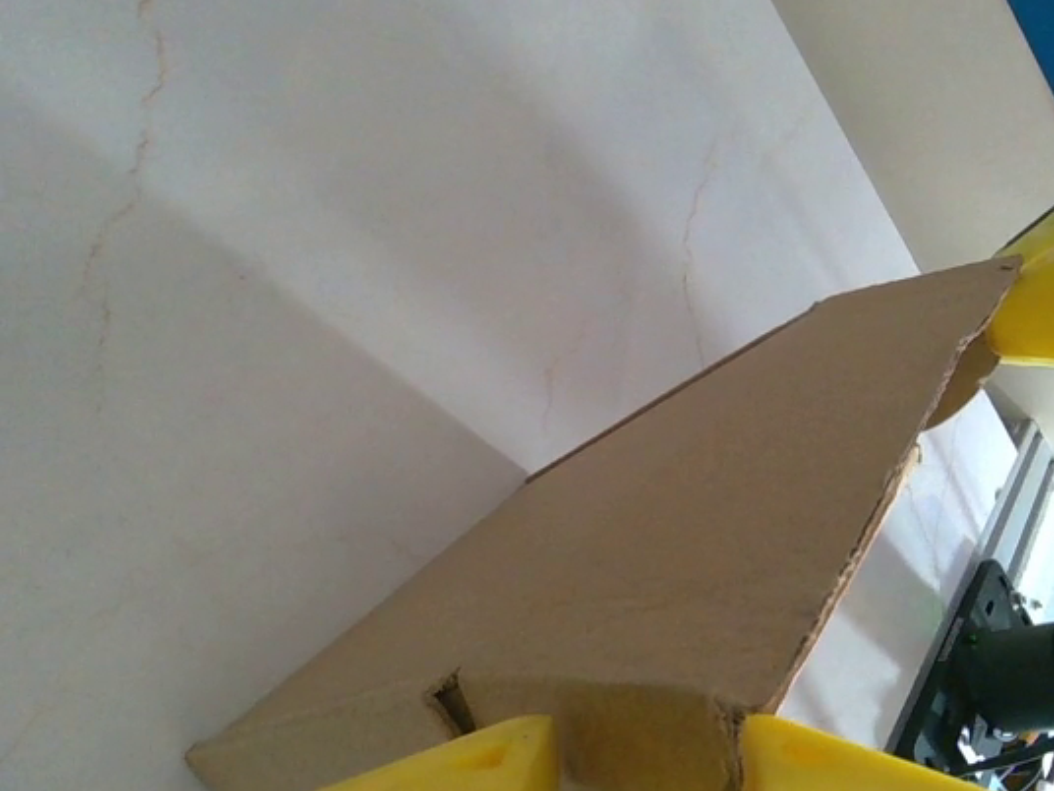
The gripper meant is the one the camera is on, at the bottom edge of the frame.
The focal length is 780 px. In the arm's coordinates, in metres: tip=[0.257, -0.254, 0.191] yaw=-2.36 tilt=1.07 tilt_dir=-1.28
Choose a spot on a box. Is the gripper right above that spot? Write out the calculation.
Box: at (644, 597)
Where the gripper would land: (643, 755)
Offset right in the image ≈ 0.003 m
Offset up in the image ≈ 0.021 m
Image right, in the arm's axes = (cos(yaw), sin(yaw)) = (cos(-2.36), sin(-2.36)) = (-0.710, -0.704)
Image up, in the arm's axes = (-sin(yaw), cos(yaw)) = (0.704, -0.710)
Move = offset right × image right + offset up × image up = 0.003 × (-0.710, -0.704) + 0.021 × (0.704, -0.710) = (0.013, -0.017) m
Goal = tip + move = (0.257, -0.254) + (0.013, -0.017) = (0.270, -0.271) m
Distance to move = √(0.013² + (-0.017)²) = 0.021 m
Lined up (within 0.02 m)? 0.021 ≥ 0.02, so no
